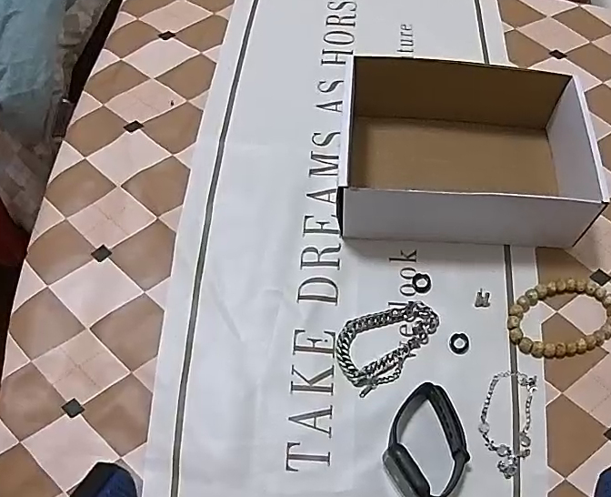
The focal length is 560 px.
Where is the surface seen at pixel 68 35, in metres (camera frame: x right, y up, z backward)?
(-0.275, 0.248, -0.572)

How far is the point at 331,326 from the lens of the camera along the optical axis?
0.380m

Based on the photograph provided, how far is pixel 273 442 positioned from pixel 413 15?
416 mm

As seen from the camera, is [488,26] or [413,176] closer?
[413,176]

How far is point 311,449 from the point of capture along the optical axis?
0.343 m

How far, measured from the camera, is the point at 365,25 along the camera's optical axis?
1.683ft

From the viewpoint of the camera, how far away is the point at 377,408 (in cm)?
35.3

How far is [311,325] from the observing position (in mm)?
381

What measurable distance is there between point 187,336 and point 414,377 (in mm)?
159

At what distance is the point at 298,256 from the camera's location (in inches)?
15.95

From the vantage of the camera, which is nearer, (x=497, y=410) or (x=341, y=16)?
(x=497, y=410)

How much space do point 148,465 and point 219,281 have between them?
13.9cm

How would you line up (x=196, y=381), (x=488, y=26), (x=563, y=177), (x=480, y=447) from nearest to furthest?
(x=480, y=447) < (x=196, y=381) < (x=563, y=177) < (x=488, y=26)

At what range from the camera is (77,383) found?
1.216 feet

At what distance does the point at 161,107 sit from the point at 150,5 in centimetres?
16.1

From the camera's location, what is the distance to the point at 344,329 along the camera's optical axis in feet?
1.233

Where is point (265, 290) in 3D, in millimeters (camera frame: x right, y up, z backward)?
(-28, -30, -395)

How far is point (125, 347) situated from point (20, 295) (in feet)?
0.352

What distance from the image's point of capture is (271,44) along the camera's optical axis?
505 millimetres

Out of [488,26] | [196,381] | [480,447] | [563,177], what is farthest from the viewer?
[488,26]

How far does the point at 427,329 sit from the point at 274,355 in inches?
4.20

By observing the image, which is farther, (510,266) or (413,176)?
(413,176)

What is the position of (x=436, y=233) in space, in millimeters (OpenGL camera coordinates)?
(93, 11, -391)
